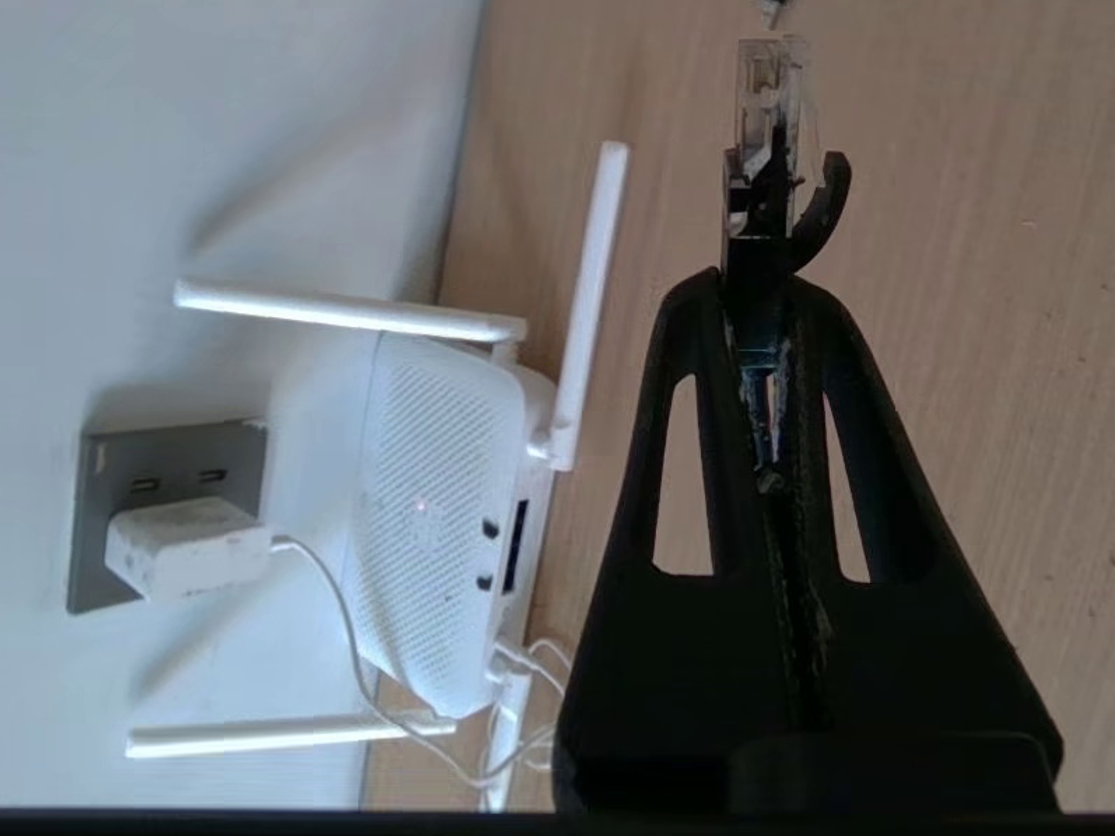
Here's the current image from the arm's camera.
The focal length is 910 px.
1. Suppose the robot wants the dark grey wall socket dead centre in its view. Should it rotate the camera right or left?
left
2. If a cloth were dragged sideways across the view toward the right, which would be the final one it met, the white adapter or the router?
the router
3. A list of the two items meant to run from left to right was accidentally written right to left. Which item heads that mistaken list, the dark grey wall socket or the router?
the router
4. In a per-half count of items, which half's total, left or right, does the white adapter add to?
left
